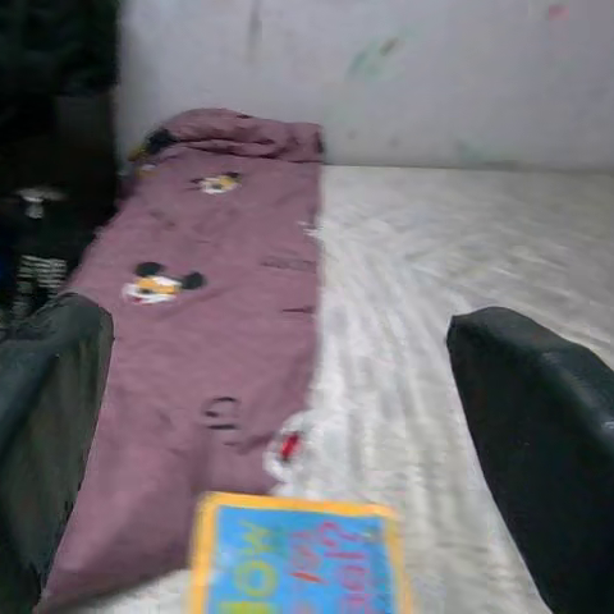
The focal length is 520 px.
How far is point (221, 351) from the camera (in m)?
0.711
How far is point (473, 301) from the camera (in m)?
0.840
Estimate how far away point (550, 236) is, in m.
1.065
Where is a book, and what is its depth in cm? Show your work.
Location: (292, 563)
Edge pixels: (191, 553), (402, 553)
Size in the image = 402 − 191 = 211 px
Real size ≈ 18.8 cm
Distance from the camera = focal length × real size / size in the image = 520 × 18.8 / 211 = 46.3 cm
